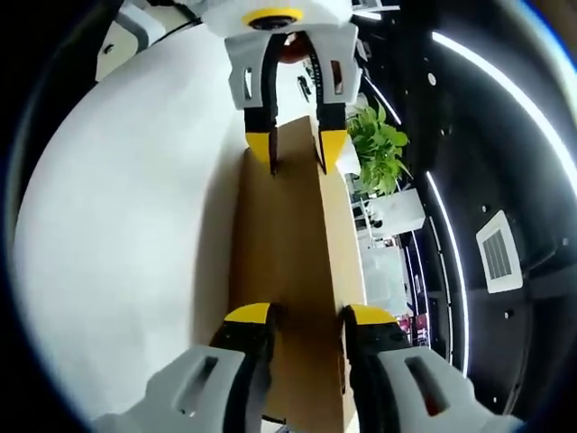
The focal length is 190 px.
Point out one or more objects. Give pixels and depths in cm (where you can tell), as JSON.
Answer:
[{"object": "vent", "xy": [499, 253]}, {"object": "white table", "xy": [117, 225]}, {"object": "green plant", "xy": [379, 144], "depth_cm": 59.1}]

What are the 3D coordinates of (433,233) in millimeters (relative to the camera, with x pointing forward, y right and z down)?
(4312, 3603, 358)

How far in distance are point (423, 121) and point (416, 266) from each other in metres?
4.00

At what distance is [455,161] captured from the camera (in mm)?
2345

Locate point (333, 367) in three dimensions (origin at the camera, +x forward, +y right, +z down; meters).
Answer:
(0.085, 0.018, 0.086)

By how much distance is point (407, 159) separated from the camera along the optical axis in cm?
430.9

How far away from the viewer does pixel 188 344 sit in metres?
0.10

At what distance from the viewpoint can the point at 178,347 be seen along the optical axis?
0.09m

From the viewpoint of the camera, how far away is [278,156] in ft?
0.61

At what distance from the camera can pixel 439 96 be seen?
2.02m

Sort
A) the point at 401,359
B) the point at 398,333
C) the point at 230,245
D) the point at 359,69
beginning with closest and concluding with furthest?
the point at 401,359, the point at 398,333, the point at 359,69, the point at 230,245

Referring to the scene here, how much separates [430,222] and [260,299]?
5553mm

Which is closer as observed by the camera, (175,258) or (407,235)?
(175,258)

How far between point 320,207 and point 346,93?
0.320 ft

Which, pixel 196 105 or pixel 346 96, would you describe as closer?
pixel 346 96

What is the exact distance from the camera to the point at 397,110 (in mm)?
3865

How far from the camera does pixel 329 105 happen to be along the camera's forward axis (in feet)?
0.44

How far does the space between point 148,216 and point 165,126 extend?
85mm
